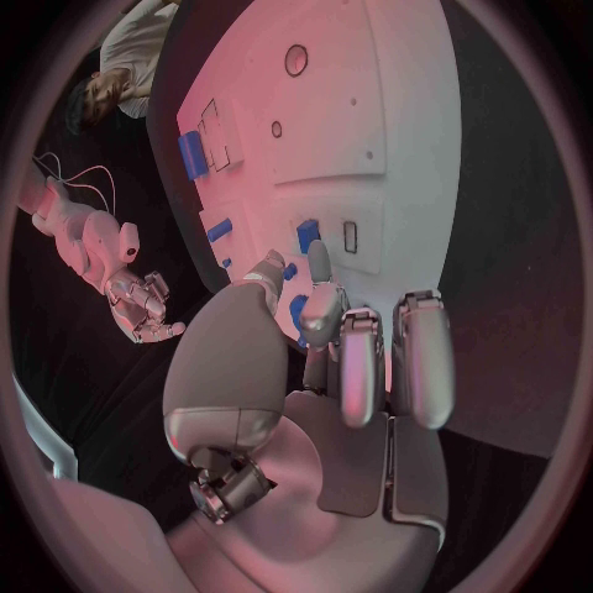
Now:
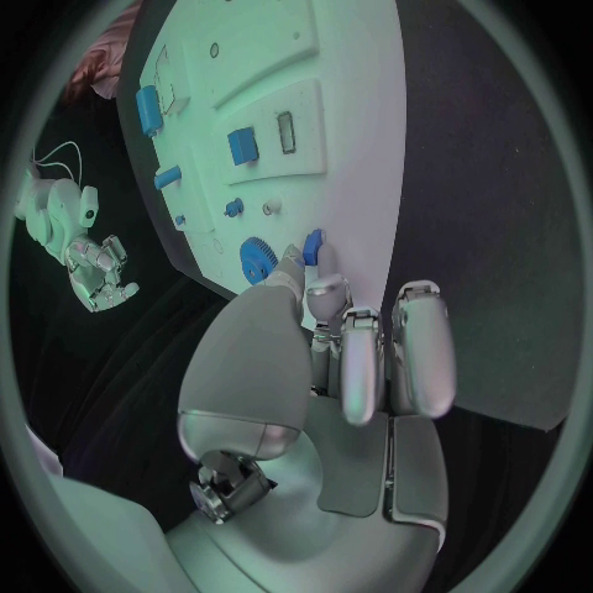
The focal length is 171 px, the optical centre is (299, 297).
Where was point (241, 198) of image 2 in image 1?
[295, 264]
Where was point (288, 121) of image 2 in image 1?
[352, 229]
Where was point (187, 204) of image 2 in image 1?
[236, 254]
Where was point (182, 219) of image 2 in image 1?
[228, 262]
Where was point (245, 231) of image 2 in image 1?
[296, 290]
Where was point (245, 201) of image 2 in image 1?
[299, 267]
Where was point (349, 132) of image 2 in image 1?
[402, 250]
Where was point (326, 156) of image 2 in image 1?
[381, 262]
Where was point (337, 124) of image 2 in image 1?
[394, 241]
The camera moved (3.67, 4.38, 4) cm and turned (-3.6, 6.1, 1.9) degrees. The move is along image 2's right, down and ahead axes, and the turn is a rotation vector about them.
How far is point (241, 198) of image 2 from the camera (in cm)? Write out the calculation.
In image 1: (295, 264)
Lens distortion: too large to triangulate
Estimated depth ≈ 17.6 cm
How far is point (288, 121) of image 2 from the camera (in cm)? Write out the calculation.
In image 1: (352, 229)
Lens distortion: too large to triangulate
Estimated depth ≈ 9.6 cm
